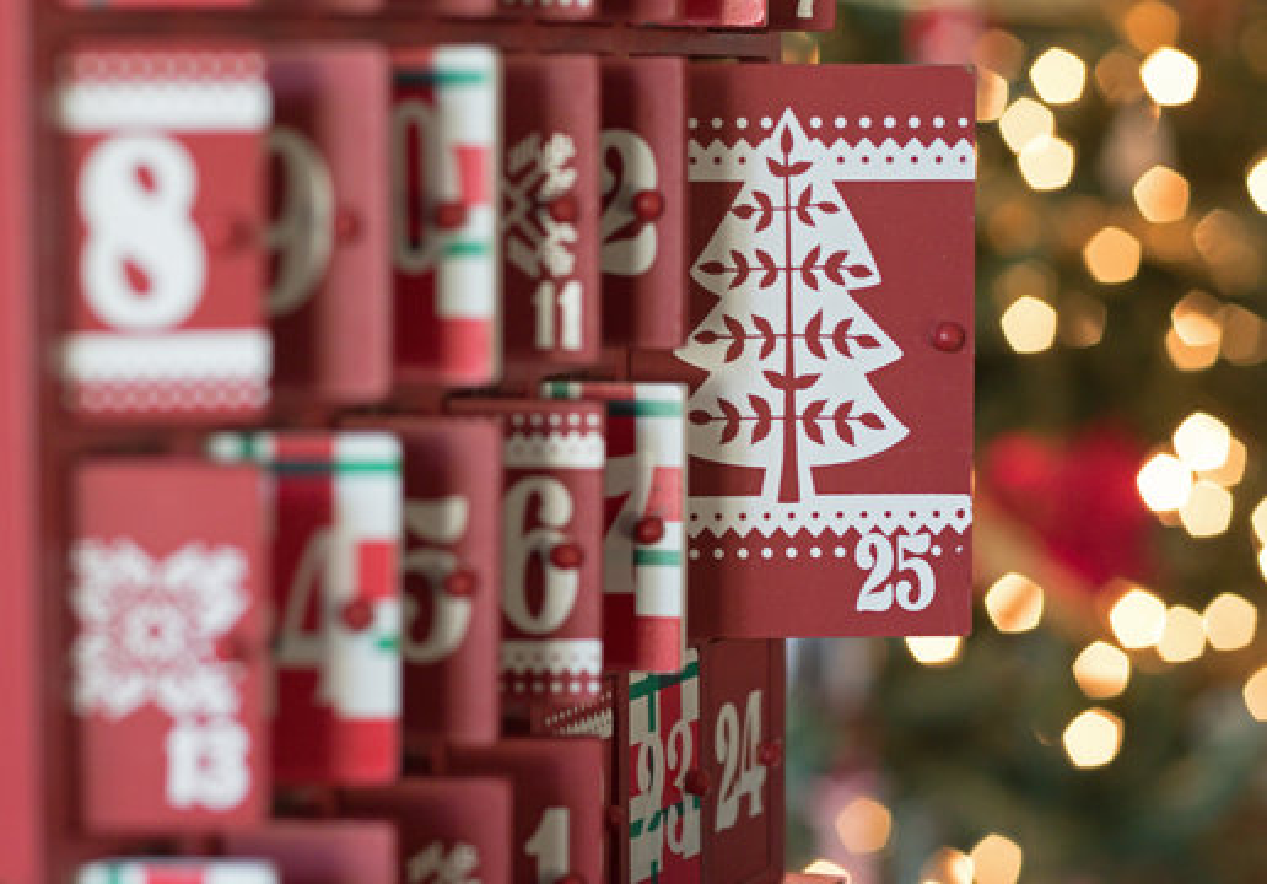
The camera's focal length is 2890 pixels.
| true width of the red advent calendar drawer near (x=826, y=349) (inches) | 2.9 |
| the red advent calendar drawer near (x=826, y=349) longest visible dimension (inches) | 4.9 |
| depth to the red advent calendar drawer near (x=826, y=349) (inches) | 25.2 |
